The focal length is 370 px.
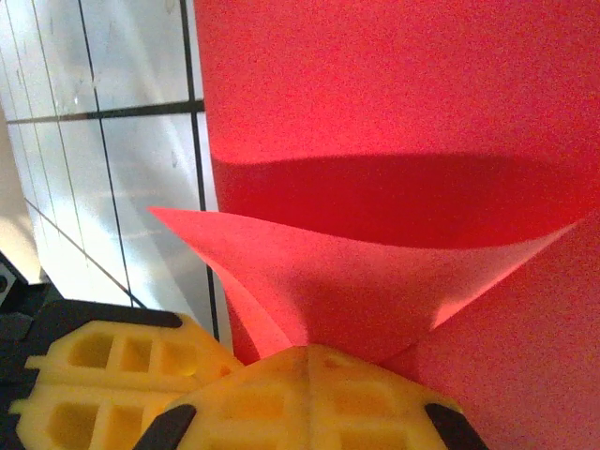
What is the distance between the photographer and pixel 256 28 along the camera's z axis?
3.26 inches

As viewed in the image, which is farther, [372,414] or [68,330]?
[68,330]

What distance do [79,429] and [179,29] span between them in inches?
4.47

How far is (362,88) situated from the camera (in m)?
0.07

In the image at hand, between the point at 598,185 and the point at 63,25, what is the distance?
9.78 inches

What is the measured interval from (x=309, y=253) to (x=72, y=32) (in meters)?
0.19

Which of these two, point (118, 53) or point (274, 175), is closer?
point (274, 175)

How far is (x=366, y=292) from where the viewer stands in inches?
2.91

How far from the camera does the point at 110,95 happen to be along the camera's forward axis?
16.8cm

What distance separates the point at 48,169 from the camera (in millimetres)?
326

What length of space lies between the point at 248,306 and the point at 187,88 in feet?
0.23

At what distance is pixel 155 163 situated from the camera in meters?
0.15

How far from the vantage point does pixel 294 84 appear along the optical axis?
79 mm

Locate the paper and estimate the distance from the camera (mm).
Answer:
(375, 272), 70 mm

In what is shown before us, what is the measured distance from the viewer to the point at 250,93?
0.09 metres

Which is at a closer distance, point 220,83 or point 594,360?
point 594,360

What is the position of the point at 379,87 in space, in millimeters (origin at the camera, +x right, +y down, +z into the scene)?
(14, -25, 65)

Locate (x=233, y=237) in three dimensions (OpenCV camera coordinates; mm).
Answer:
(-18, 2, 100)
